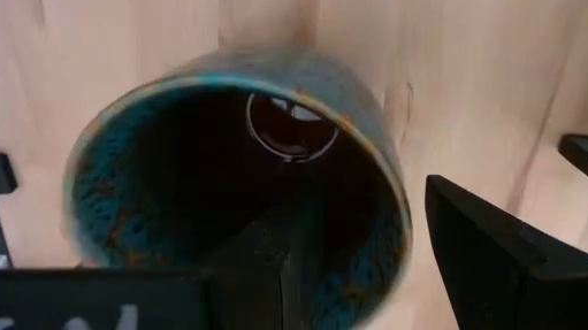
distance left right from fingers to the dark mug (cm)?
left 6.5 cm
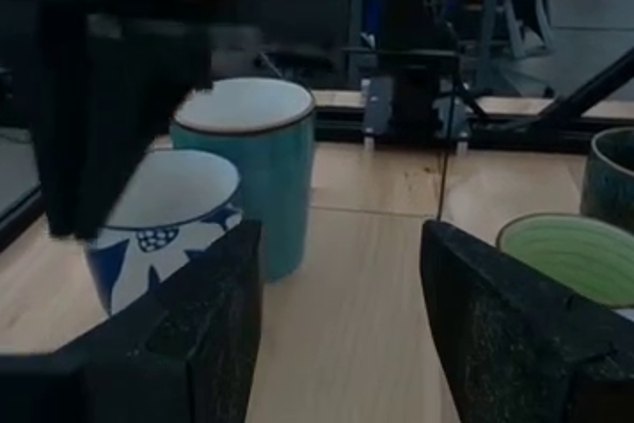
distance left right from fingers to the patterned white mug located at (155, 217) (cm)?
left 8.0 cm
